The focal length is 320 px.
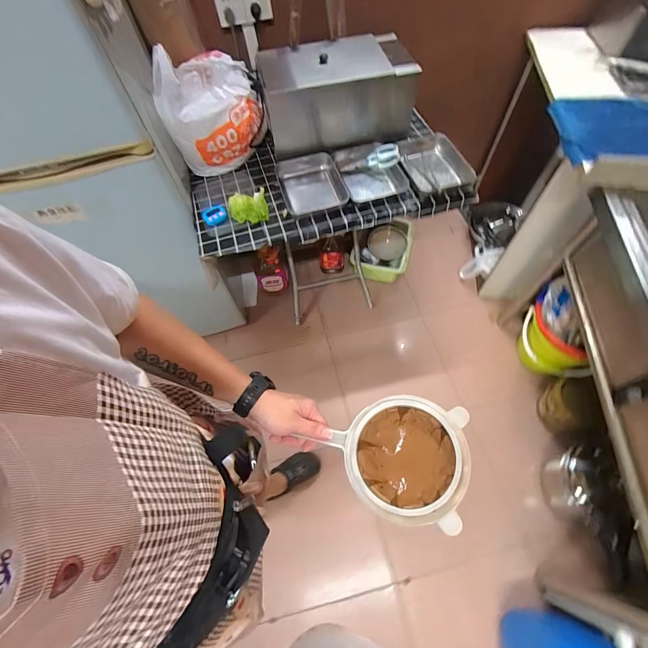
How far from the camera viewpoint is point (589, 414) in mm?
1146

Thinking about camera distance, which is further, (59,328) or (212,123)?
(212,123)

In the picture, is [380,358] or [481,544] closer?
[481,544]

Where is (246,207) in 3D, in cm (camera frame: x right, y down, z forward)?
(-24.5, -37.1, 102.4)

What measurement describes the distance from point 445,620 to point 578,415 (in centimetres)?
84.1

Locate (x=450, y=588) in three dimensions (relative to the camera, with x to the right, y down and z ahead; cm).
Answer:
(42.7, 89.5, 109.0)

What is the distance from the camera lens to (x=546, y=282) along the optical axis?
4.136 feet

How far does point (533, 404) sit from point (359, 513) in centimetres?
86.0

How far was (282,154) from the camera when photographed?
1210mm

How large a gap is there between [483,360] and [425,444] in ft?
4.15

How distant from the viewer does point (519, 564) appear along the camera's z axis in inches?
44.92

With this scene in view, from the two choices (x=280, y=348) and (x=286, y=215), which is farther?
(x=280, y=348)

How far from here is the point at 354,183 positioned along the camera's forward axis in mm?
1125

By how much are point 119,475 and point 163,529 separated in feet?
0.18

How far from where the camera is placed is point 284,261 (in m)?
1.63

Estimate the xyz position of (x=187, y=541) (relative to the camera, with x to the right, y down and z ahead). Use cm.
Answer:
(-12.1, 19.4, 28.7)

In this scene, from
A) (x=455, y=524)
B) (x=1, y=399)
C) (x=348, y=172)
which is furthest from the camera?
(x=348, y=172)

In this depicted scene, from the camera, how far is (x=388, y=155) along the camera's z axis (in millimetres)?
1064

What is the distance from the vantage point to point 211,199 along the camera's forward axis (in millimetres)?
1091

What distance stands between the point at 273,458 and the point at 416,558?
0.63 meters

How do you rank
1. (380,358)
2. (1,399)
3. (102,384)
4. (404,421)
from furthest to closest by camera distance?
(380,358)
(404,421)
(102,384)
(1,399)

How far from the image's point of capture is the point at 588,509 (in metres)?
1.09

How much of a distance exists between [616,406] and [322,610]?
3.689ft
